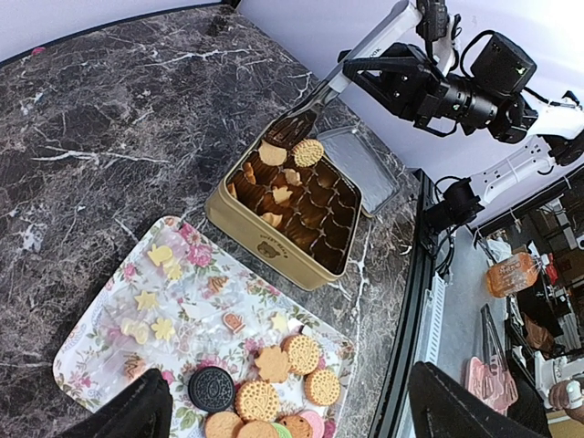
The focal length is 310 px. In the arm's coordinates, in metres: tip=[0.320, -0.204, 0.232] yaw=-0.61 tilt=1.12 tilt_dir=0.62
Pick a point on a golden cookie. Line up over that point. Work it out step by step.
Golden cookie: at (303, 351)
Spot straight below the gripper: (156, 391)
Error right in the picture ≈ 0.159 m
Error up in the picture ≈ 0.059 m
Picture right, in the arm's axes = (cos(yaw), sin(yaw)) = (cos(-0.61), sin(-0.61)) = (0.820, -0.573)
Picture up, in the arm's axes = (-sin(yaw), cos(yaw)) = (0.573, 0.820)
Move = error right · picture right + error up · picture up = 0.159 · (0.820, -0.573) + 0.059 · (0.573, 0.820) = (0.164, -0.043) m
Goal = tip + move = (0.320, -0.204) + (0.164, -0.043) = (0.484, -0.247) m
Length of the move = √(0.164² + (-0.043)²) = 0.170 m
Already lined up (within 0.02 m)? 0.170 ≥ 0.02, so no
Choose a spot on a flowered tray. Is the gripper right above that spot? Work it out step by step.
Flowered tray: at (207, 285)
Spot straight below the gripper: (156, 391)
Error right in the picture ≈ 0.040 m
Error up in the picture ≈ 0.119 m
Picture right, in the arm's axes = (cos(yaw), sin(yaw)) = (cos(-0.61), sin(-0.61)) = (0.820, -0.573)
Picture up, in the arm's axes = (-sin(yaw), cos(yaw)) = (0.573, 0.820)
Move = error right · picture right + error up · picture up = 0.040 · (0.820, -0.573) + 0.119 · (0.573, 0.820) = (0.101, 0.075) m
Goal = tip + move = (0.320, -0.204) + (0.101, 0.075) = (0.421, -0.129) m
Length of the move = √(0.101² + 0.075²) = 0.126 m
Lined up (within 0.02 m)? 0.126 ≥ 0.02, so no
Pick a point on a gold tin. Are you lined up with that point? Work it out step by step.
Gold tin: at (307, 221)
Spot straight below the gripper: (156, 391)
Error right in the picture ≈ 0.150 m
Error up in the picture ≈ 0.218 m
Picture right, in the arm's axes = (cos(yaw), sin(yaw)) = (cos(-0.61), sin(-0.61)) = (0.820, -0.573)
Picture up, in the arm's axes = (-sin(yaw), cos(yaw)) = (0.573, 0.820)
Move = error right · picture right + error up · picture up = 0.150 · (0.820, -0.573) + 0.218 · (0.573, 0.820) = (0.248, 0.093) m
Goal = tip + move = (0.320, -0.204) + (0.248, 0.093) = (0.568, -0.111) m
Length of the move = √(0.248² + 0.093²) = 0.265 m
Lined up (within 0.02 m)? 0.265 ≥ 0.02, so no
